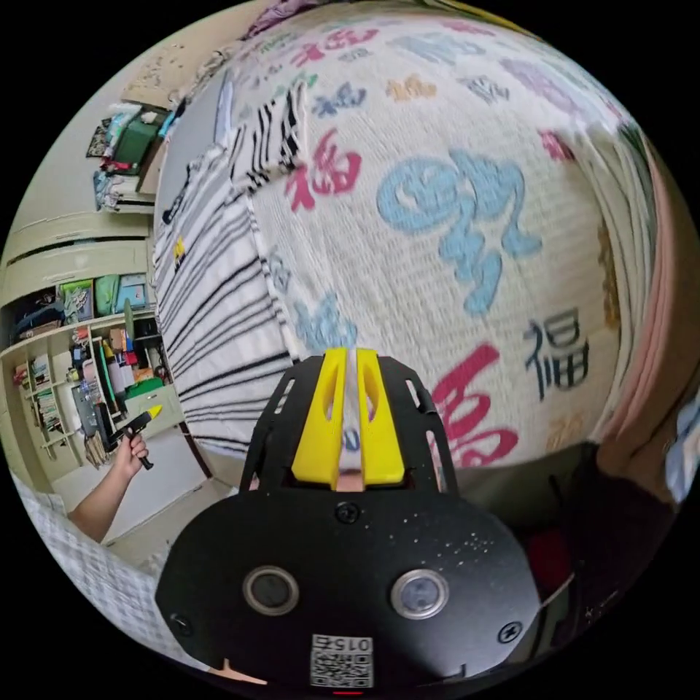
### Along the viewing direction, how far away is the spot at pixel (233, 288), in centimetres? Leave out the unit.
25.7

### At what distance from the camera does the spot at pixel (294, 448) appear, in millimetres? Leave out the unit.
65

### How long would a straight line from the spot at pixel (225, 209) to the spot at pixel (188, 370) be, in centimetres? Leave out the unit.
35.0

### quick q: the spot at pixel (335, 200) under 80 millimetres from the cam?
No.

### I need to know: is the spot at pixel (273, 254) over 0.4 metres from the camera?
No.

